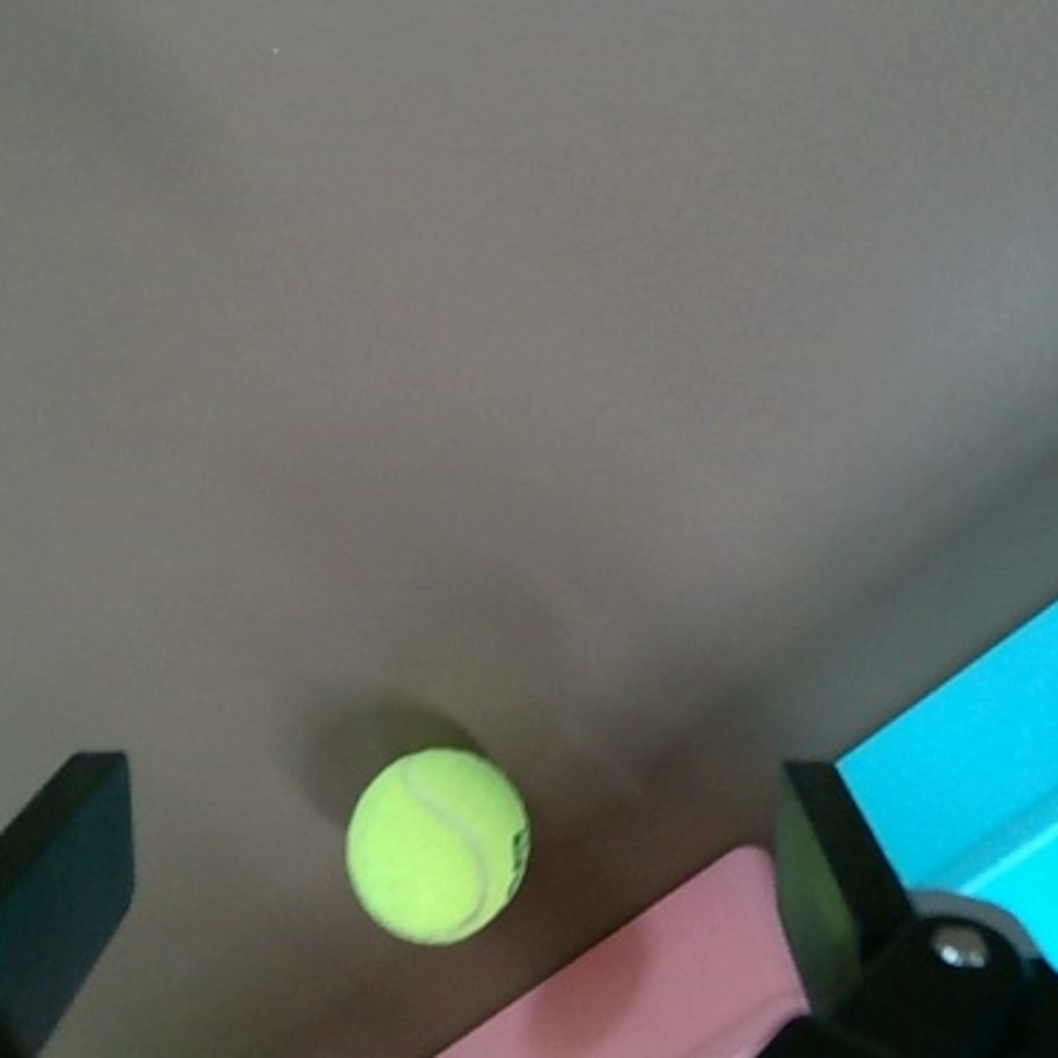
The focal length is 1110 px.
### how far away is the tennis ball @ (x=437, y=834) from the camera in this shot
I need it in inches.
14.8 in.

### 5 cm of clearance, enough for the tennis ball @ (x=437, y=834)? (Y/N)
N

